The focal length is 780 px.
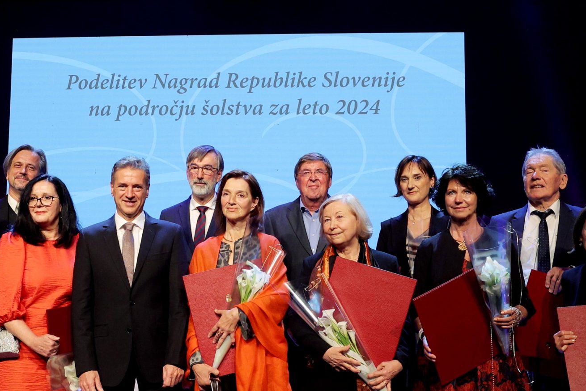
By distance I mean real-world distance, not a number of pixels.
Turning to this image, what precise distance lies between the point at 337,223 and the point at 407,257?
0.80 m

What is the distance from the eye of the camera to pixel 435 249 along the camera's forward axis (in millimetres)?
3210

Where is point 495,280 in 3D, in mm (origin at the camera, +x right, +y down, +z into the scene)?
(742, 319, 2980)

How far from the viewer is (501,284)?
300 cm

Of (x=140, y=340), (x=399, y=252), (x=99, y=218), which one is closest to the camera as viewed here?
(x=140, y=340)

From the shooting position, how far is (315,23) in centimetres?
702

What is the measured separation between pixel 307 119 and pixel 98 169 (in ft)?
5.98

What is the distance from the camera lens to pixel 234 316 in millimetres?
2885

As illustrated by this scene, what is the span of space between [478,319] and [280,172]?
3.69 meters

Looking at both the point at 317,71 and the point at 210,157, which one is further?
the point at 317,71

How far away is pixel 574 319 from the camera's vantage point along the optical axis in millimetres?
3153

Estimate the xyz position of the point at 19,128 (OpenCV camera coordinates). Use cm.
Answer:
(-241, -60, 663)

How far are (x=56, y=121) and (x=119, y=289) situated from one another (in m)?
4.03

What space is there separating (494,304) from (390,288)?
0.41 m

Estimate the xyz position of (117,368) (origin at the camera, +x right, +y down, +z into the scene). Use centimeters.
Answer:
(-68, 67, 293)

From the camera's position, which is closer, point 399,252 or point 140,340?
point 140,340

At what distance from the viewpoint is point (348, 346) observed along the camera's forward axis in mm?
2931

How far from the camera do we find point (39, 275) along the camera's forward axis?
307cm

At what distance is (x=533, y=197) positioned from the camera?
3.97 metres

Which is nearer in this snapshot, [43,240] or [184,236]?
[43,240]

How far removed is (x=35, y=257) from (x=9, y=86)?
4299 millimetres

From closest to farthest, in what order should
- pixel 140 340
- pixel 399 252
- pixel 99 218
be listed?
pixel 140 340 < pixel 399 252 < pixel 99 218

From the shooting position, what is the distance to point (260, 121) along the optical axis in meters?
6.62
